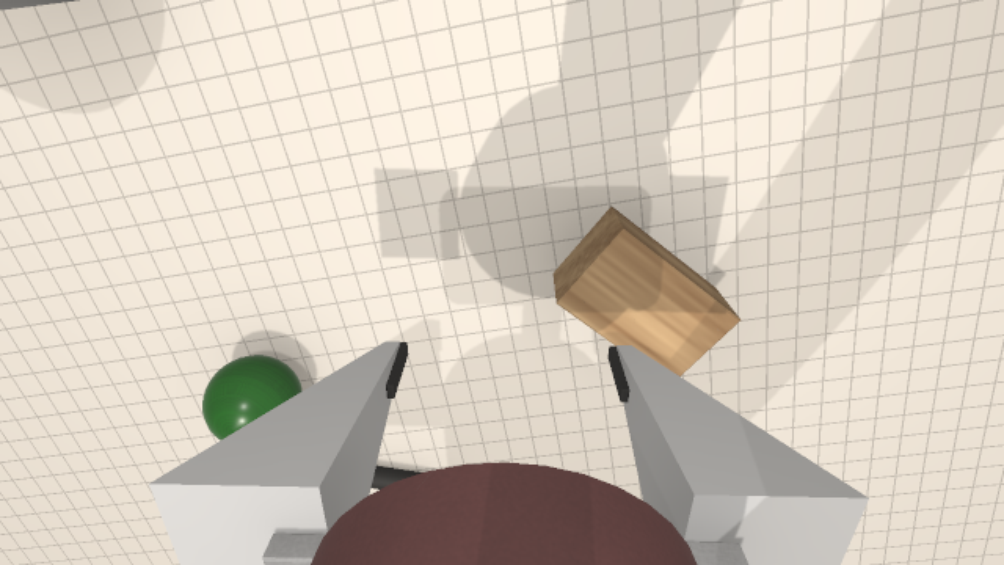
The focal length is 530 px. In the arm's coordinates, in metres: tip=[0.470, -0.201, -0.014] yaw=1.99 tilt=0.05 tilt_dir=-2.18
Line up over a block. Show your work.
Block: pixel (642, 295)
Going straight down, the gripper lands at: (512, 275)
Error right in the image ≈ 0.048 m
Error up in the image ≈ 0.006 m, ignoring height (the point only appears below the landing spot because of the viewpoint)
Image right, in the arm's axes = (cos(yaw), sin(yaw)) = (cos(1.99), sin(1.99)) = (-0.407, 0.913)
Image up, in the arm's axes = (-sin(yaw), cos(yaw)) = (-0.913, -0.407)
Move = error right × image right + error up × image up = 0.048 × (-0.407, 0.913) + 0.006 × (-0.913, -0.407) = (-0.025, 0.041) m
New position = tip + move = (0.470, -0.201) + (-0.025, 0.041) = (0.445, -0.160) m
Distance to move = √((-0.025)² + 0.041²) = 0.048 m
Lined up before the move (within 0.02 m)? 0.048 ≥ 0.02, so no
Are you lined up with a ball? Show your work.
Ball: pixel (247, 393)
Going straight down, the gripper lands at: (512, 275)
Error right in the image ≈ -0.106 m
Error up in the image ≈ -0.041 m
Image right, in the arm's axes = (cos(yaw), sin(yaw)) = (cos(1.99), sin(1.99)) = (-0.407, 0.913)
Image up, in the arm's axes = (-sin(yaw), cos(yaw)) = (-0.913, -0.407)
Move = error right × image right + error up × image up = -0.106 × (-0.407, 0.913) + (-0.041) × (-0.913, -0.407) = (0.081, -0.080) m
New position = tip + move = (0.470, -0.201) + (0.081, -0.080) = (0.551, -0.281) m
Distance to move = √(0.081² + (-0.080)²) = 0.114 m
Lined up (within 0.02 m)? 0.114 ≥ 0.02, so no
